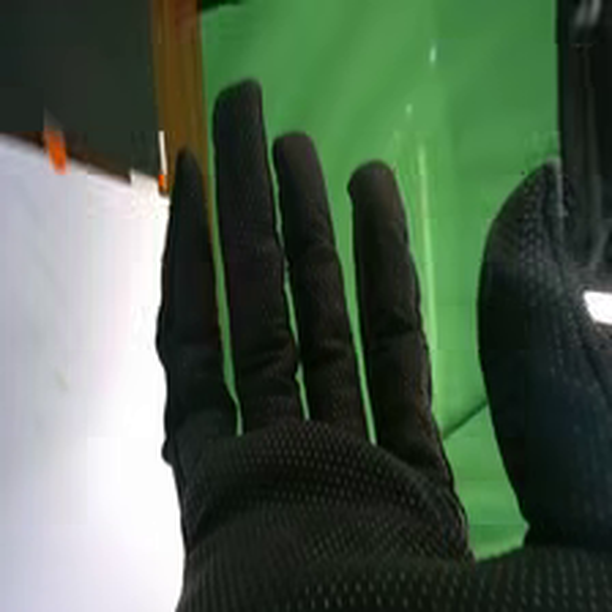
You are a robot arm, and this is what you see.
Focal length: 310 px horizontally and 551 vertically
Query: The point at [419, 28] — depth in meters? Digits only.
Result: 1.22
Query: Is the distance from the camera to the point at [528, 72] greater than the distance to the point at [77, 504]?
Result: Yes
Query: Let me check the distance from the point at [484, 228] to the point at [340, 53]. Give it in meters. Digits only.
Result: 0.71
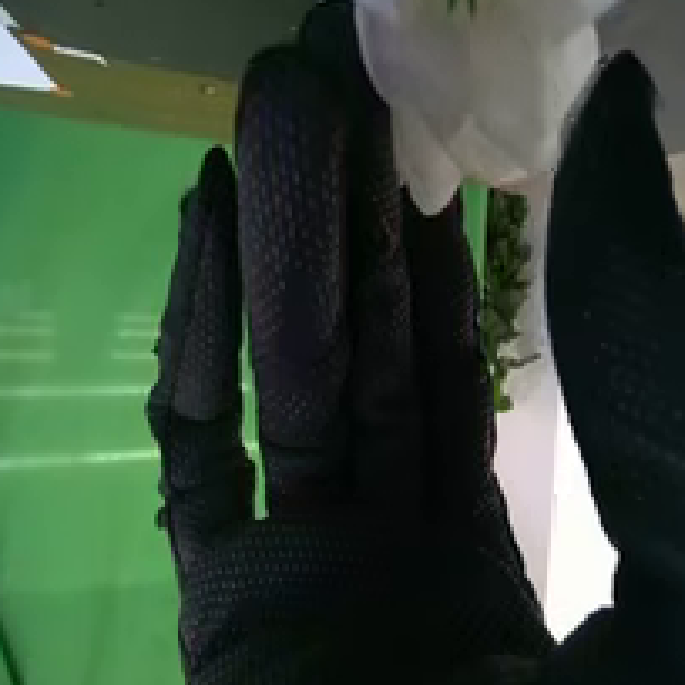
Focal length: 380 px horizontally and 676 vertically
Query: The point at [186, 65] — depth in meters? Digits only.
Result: 0.21
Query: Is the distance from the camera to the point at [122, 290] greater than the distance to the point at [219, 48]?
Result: Yes
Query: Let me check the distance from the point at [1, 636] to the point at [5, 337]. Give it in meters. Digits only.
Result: 0.48
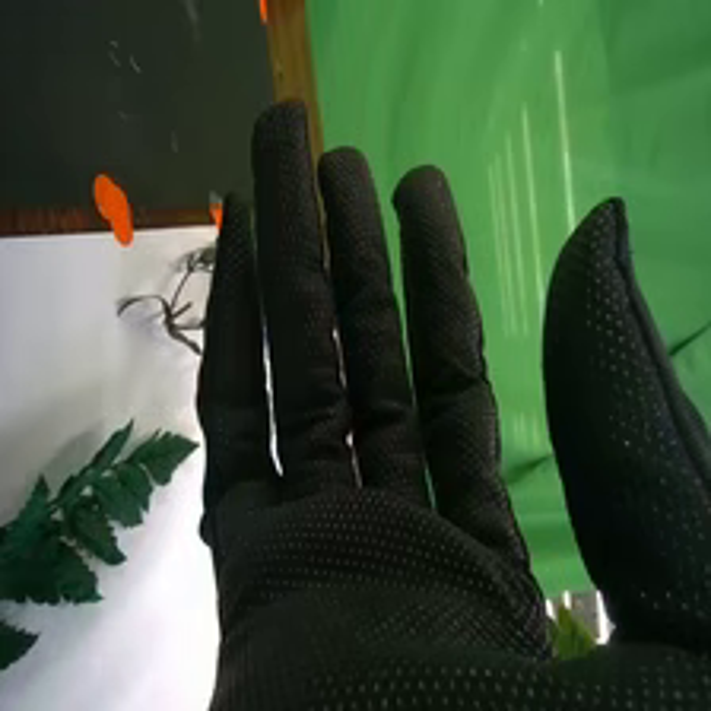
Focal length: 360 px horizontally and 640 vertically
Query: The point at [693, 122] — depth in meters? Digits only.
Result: 0.96
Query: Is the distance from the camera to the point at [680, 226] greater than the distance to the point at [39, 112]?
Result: Yes
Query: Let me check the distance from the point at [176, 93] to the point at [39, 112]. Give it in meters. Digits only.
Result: 0.08
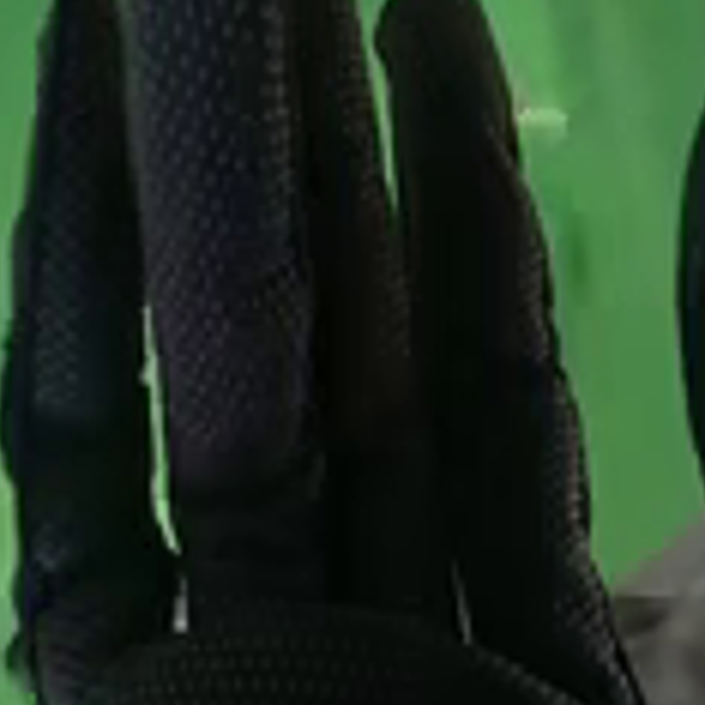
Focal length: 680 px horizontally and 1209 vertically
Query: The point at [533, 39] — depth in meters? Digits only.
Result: 1.28
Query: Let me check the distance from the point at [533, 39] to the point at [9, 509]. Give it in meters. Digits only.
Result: 1.09
